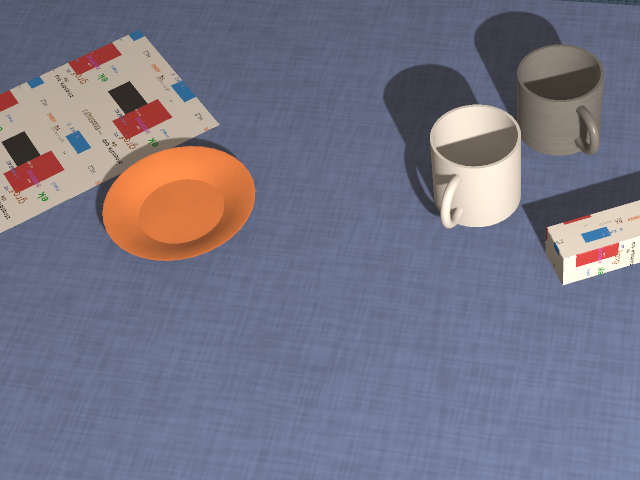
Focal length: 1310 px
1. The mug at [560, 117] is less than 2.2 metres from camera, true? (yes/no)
yes
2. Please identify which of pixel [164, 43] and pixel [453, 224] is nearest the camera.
Looks like pixel [453, 224].
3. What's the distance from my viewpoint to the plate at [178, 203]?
Close to 1.4 metres.
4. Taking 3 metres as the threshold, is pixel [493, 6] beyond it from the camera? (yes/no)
no
